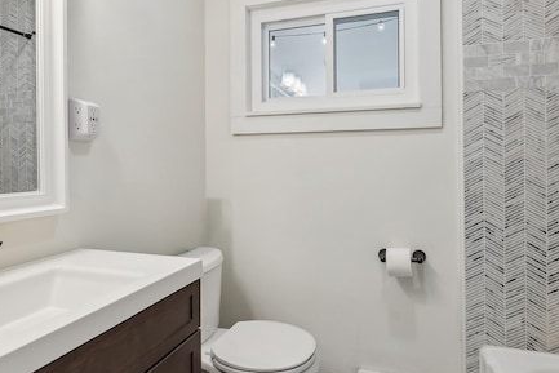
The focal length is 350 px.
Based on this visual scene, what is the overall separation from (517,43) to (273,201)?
1.34 meters

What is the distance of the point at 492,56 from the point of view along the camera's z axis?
4.67 ft

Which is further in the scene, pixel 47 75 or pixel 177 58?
pixel 177 58

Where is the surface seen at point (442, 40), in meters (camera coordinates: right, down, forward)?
(0.76, -0.68, 1.55)

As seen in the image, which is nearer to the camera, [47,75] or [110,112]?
[47,75]

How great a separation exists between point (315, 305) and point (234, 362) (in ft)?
1.96

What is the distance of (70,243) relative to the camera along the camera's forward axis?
1261mm

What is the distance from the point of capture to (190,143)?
1879 millimetres

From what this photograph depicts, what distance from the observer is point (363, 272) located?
1.74m

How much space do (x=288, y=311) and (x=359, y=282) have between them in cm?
42

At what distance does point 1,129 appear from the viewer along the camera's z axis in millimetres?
1078

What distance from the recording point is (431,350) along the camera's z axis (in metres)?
1.65

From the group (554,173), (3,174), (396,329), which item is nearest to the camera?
(3,174)

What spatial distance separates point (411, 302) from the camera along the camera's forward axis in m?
1.67

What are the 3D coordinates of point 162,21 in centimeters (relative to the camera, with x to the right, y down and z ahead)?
(-54, -78, 165)

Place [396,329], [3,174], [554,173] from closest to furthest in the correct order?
[3,174]
[554,173]
[396,329]

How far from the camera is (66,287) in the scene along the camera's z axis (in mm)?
1063

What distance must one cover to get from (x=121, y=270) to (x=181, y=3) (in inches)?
54.4

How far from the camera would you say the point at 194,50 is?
189 cm

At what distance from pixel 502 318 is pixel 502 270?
0.20m

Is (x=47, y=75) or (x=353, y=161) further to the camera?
(x=353, y=161)

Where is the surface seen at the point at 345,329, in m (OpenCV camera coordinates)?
(0.34, 0.71, 1.80)

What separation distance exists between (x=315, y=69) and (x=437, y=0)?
0.67 meters
